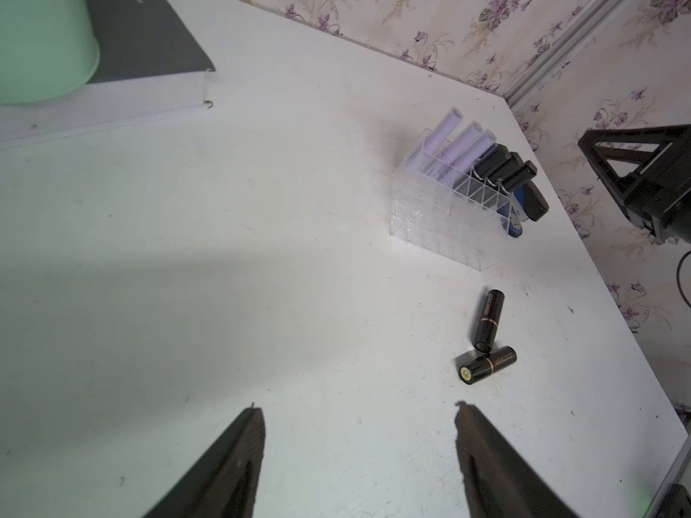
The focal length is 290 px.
What's the spatial distance between the surface at (327, 475) and the surface at (679, 424)?

Approximately 63.4 centimetres.

In terms of distance from the camera, does the surface at (327, 475) exceed the surface at (509, 30)?

Nope.

Checking: how far is the surface at (509, 30) from the surface at (155, 338)?

roughly 78.5 centimetres

camera to the surface at (306, 263) distance pls

Estimated at 27.4 centimetres.

What distance separates the surface at (679, 424) from the camera?

Roughly 45.7 centimetres from the viewpoint.

Range to the surface at (452, 19)?

The surface at (452, 19) sits about 53.2 centimetres away.

Next, the distance between the surface at (452, 19) and the surface at (66, 437).

It's about 72.4 centimetres.

